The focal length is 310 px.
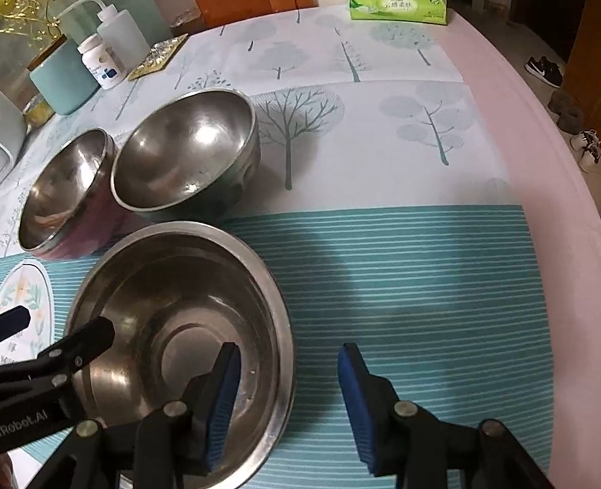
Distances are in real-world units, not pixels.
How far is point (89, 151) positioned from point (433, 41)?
1.267ft

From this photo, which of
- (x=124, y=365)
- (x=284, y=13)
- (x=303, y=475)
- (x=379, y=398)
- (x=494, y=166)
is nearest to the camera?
(x=379, y=398)

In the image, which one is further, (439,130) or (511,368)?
(439,130)

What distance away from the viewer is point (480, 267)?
0.166 metres

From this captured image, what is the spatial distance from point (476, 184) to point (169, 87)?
356 mm

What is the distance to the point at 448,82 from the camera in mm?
243

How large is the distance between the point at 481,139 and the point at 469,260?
4.44 inches

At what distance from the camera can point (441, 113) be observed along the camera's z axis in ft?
0.739

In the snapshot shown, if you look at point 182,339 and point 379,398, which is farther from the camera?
point 182,339

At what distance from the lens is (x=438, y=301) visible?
0.163 meters

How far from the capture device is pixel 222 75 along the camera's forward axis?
1.006 ft

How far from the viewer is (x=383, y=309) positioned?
0.168 metres

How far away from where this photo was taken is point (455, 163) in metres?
0.201

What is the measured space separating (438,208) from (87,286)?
23.3cm

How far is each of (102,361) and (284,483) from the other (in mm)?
135

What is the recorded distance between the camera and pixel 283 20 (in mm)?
356

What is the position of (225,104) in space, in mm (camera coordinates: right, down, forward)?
(-52, -100, 194)

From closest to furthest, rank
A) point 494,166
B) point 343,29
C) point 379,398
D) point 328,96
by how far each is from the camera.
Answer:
point 379,398, point 494,166, point 328,96, point 343,29

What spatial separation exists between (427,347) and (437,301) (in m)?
0.028

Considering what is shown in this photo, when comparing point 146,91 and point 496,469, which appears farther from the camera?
point 146,91

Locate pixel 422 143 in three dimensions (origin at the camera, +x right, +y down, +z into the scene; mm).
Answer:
(95, -80, 214)

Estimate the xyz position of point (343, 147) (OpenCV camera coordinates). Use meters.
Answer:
(0.033, -0.075, 0.224)

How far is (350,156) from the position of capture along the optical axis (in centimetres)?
21.9
